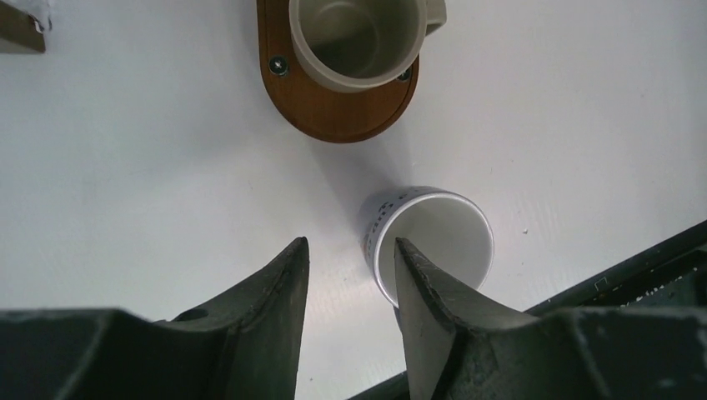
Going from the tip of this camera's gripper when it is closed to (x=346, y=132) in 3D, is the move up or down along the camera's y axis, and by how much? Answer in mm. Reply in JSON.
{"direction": "up", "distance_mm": 62}

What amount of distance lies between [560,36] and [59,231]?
1.263ft

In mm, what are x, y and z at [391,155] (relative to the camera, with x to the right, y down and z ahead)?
(27, -34, 266)

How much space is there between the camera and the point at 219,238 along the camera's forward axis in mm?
250

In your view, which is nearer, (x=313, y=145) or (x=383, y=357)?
(x=313, y=145)

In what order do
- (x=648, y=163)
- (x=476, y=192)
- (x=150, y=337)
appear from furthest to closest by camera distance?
(x=648, y=163) → (x=476, y=192) → (x=150, y=337)

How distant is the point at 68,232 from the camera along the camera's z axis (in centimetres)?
23.0

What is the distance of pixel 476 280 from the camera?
0.20 meters

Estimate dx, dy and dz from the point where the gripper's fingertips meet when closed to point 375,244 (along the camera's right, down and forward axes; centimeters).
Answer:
(1.2, 0.5, 3.6)

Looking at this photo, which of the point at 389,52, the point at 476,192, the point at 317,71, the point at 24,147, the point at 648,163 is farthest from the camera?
the point at 648,163

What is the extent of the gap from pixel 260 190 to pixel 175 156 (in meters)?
0.06

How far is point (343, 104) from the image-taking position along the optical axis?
0.23 meters

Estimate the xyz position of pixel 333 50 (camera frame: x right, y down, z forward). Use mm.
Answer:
(-13, -93, 221)

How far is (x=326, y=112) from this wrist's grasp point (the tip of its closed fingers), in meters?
0.11

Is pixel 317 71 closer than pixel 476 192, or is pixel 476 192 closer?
pixel 317 71

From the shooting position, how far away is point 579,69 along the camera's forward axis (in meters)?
0.29

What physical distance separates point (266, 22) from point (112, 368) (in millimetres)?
218

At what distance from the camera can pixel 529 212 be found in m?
0.30

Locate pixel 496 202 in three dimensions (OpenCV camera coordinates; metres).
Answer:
(0.115, 0.001, 0.290)

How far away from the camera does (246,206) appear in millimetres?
251

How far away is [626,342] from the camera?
0.03m

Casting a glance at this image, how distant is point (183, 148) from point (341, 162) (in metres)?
0.11

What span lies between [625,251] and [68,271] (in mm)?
448

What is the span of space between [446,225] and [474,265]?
0.03 meters

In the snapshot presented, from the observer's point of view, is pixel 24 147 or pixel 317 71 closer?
pixel 317 71

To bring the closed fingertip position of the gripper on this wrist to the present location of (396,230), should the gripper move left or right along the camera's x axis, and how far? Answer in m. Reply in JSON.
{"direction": "right", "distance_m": 0.030}

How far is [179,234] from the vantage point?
0.802 ft
